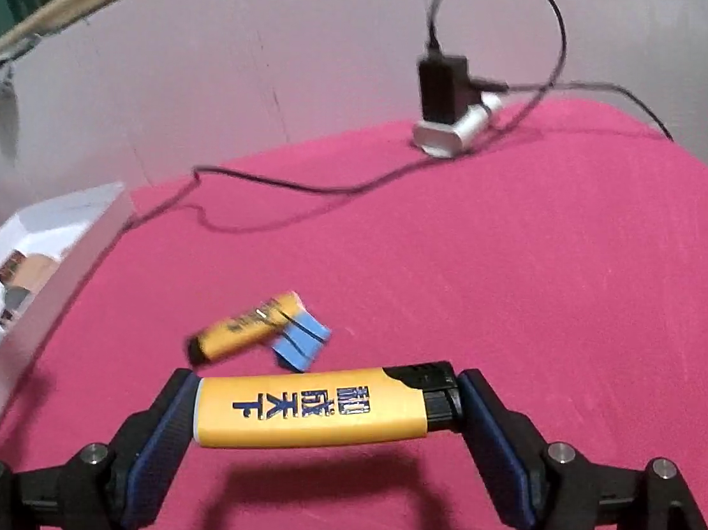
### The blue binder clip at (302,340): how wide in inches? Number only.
0.9

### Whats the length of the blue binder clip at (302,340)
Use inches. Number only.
1.3

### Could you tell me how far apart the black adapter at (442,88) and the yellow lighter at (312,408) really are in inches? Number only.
12.8

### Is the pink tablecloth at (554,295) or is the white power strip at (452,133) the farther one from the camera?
white power strip

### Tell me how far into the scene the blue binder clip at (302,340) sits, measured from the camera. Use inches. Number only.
8.6

